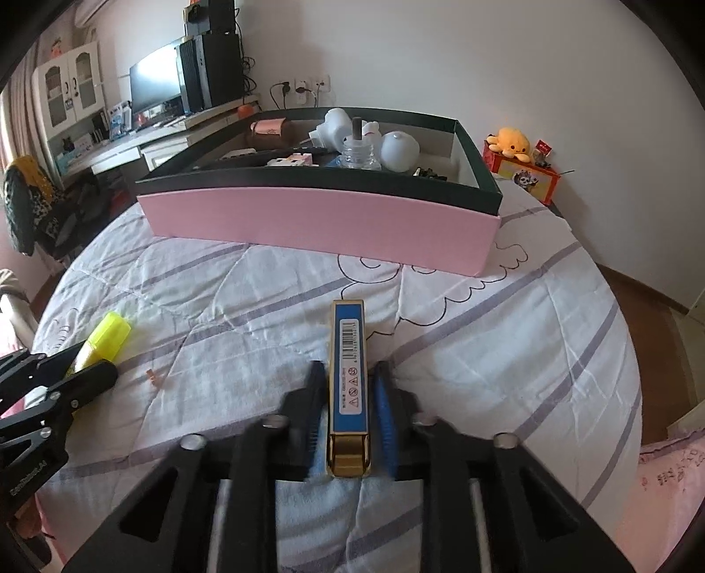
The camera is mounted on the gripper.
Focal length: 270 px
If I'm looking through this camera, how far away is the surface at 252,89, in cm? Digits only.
97.2
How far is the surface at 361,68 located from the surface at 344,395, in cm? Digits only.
127.2
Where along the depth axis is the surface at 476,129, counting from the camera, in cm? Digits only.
91.8
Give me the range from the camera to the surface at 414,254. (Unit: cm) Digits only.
15.9
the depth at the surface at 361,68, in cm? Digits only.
83.8
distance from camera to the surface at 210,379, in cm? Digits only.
11.6
